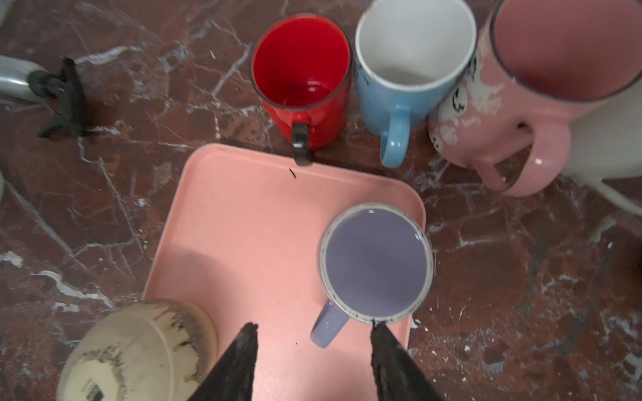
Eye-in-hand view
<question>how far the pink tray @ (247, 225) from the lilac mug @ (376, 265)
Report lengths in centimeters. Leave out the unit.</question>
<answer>15.8</answer>
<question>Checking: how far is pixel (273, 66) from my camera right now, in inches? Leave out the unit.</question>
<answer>8.9</answer>
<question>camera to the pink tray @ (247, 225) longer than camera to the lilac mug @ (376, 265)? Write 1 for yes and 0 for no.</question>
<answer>1</answer>
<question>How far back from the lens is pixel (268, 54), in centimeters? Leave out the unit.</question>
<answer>21.5</answer>
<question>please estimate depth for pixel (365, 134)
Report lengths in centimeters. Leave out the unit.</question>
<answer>27.0</answer>
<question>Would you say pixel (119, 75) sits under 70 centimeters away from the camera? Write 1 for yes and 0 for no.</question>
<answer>1</answer>
